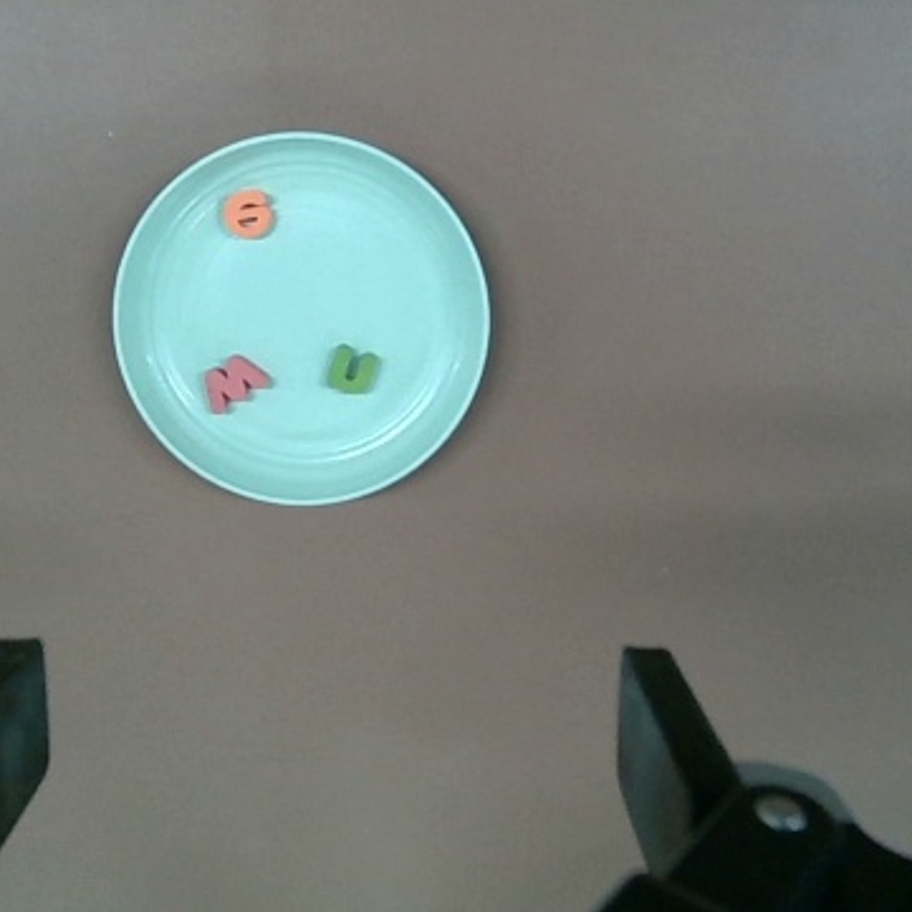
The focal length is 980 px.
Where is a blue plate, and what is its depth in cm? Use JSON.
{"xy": [362, 264], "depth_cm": 52.7}
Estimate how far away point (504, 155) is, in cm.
52.6
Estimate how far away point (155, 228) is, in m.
0.512
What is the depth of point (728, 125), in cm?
52.1
